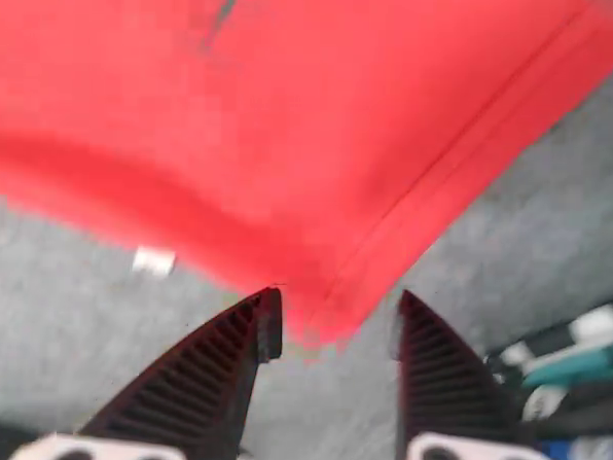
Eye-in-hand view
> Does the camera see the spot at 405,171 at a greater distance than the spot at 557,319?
nope
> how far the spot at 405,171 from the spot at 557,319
9.1 cm
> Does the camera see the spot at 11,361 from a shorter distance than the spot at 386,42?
nope
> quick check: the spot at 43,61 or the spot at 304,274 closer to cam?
the spot at 43,61
